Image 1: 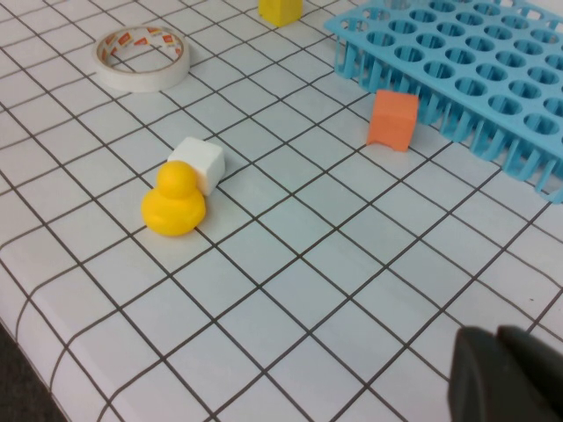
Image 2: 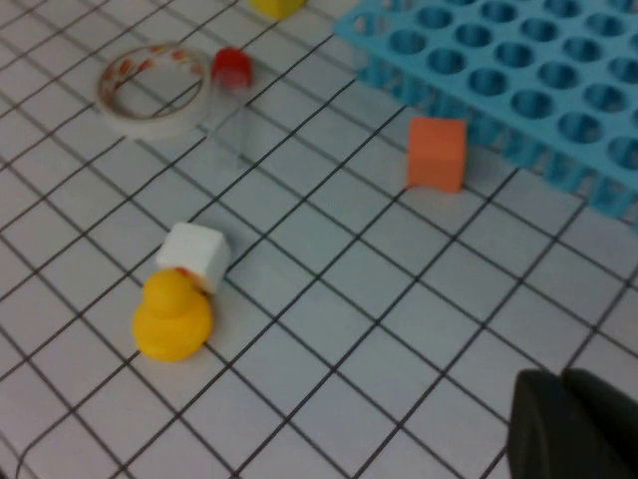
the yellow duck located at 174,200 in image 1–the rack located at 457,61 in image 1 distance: 30.7 centimeters
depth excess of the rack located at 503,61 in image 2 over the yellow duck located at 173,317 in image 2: 9.2 centimeters
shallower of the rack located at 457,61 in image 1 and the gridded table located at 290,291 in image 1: the gridded table
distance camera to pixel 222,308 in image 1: 35.1 centimeters
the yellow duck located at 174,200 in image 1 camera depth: 38.5 centimeters
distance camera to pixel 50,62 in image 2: 54.1 centimeters
